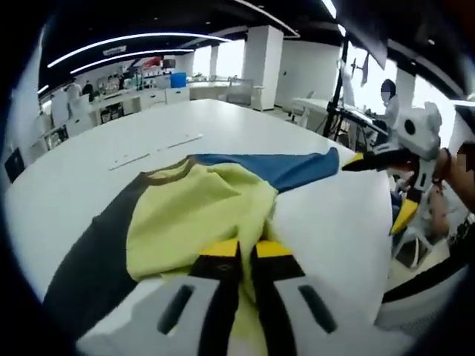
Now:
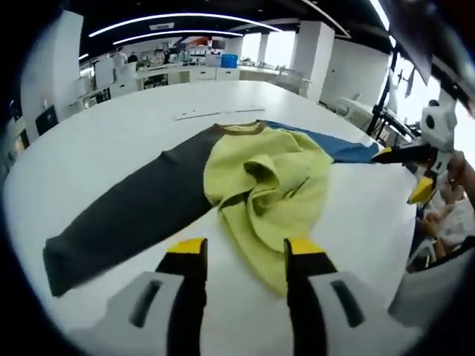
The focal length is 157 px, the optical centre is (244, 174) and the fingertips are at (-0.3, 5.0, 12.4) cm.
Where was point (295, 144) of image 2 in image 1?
[224, 186]
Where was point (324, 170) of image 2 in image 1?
[265, 211]
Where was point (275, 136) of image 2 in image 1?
[199, 180]
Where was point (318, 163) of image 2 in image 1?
[257, 203]
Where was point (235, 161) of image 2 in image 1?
[155, 224]
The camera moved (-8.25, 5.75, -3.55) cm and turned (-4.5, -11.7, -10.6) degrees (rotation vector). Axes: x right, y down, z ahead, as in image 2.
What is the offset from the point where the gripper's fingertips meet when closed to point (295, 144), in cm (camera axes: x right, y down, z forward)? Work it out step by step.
Same point in image 1: (224, 186)
Lens distortion: too large to triangulate
Depth by eye ~ 29.8 cm
Right of the camera ~ 10.3 cm
Down from the camera ~ -6.0 cm
Offset = (right, down, depth) - fingertips = (10.3, -6.0, 29.8) - (-0.3, 5.0, 12.4) = (10.6, -11.0, 17.4) cm
Would the fingertips close on that exact spot? no
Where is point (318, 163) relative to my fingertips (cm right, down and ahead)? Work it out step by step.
Same point in image 1: (257, 203)
Lens distortion: too large to triangulate
Depth by eye ~ 28.5 cm
Right of the camera ~ 14.7 cm
Down from the camera ~ -2.2 cm
Offset = (right, down, depth) - fingertips = (14.7, -2.2, 28.5) - (-0.3, 5.0, 12.4) = (15.0, -7.2, 16.1) cm
Would the fingertips close on that exact spot? no
